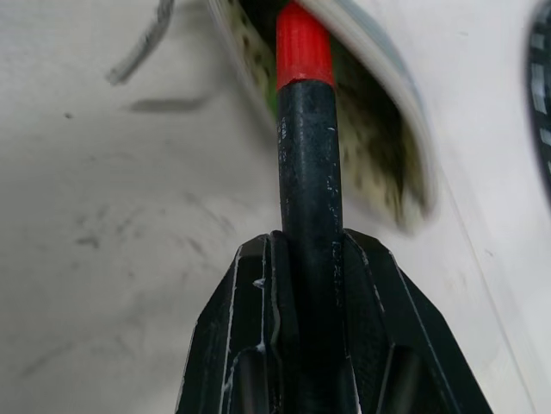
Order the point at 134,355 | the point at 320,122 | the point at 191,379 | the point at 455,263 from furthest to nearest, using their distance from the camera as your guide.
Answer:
the point at 455,263 → the point at 134,355 → the point at 320,122 → the point at 191,379

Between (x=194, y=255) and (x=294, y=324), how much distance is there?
0.093 metres

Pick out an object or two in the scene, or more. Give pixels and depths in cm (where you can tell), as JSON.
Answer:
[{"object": "highlighter", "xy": [271, 101]}, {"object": "red marker", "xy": [308, 164], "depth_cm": 9.1}]

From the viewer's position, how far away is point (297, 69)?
0.098 meters

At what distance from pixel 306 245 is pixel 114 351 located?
0.303ft

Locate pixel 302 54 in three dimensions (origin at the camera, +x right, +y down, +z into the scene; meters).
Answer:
(0.009, -0.044, 0.098)

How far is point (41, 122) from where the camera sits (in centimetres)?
13.3

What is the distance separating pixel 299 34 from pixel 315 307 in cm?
7.7

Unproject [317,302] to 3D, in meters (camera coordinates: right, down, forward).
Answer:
(0.011, 0.023, 0.081)

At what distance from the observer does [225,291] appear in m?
0.070

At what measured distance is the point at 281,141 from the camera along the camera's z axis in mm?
98

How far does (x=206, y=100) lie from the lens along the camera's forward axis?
0.521 feet

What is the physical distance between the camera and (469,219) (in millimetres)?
227

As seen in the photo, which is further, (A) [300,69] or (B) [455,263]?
(B) [455,263]

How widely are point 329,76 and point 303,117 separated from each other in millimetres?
17

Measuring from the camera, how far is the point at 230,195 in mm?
158

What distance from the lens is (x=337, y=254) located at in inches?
3.38

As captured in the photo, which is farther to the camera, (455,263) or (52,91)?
(455,263)
